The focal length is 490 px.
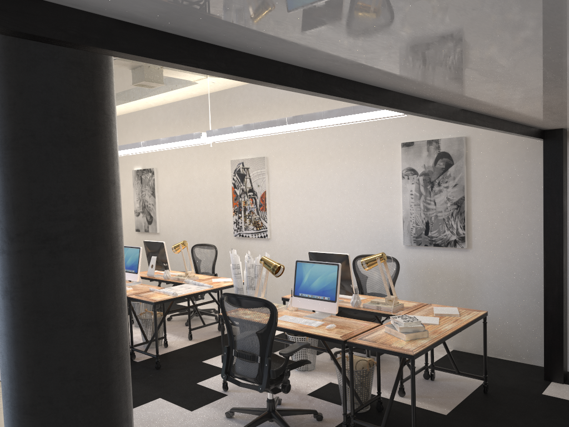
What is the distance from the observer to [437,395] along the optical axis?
4.28m

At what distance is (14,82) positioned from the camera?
188 cm

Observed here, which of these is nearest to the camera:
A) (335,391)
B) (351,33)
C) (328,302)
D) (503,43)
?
(351,33)

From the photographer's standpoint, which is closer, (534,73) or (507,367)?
(534,73)

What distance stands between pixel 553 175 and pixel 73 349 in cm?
412

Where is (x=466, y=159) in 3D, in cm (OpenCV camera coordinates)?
(193, -65, 523)

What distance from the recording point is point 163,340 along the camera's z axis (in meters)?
6.20

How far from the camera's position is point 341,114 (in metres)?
4.26

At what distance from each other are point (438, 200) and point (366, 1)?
14.7ft

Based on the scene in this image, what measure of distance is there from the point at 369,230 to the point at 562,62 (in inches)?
167

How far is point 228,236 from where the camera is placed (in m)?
7.82

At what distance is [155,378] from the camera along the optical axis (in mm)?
4928

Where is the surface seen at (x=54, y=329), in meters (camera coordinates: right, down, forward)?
(-0.91, 0.43, 1.94)

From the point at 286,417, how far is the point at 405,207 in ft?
9.23

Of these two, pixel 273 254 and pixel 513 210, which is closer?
pixel 513 210

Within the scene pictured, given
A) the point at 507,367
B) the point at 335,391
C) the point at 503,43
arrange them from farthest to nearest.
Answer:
the point at 507,367, the point at 335,391, the point at 503,43

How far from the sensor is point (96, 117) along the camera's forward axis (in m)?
2.03

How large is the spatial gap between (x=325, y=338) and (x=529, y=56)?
248cm

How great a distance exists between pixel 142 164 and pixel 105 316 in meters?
7.60

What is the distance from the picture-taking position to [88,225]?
2.00 metres

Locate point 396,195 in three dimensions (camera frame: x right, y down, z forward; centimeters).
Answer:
(132, -30, 581)

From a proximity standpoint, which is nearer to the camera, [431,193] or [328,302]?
[328,302]

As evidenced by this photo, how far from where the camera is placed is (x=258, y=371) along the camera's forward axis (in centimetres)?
354
